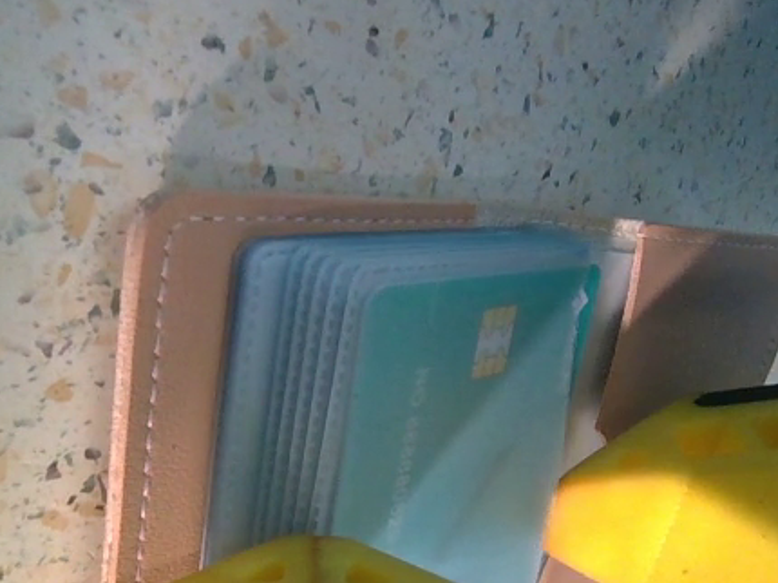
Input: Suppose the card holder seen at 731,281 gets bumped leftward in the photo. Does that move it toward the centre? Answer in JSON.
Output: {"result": "yes"}
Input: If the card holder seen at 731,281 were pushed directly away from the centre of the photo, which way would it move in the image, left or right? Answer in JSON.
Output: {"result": "right"}
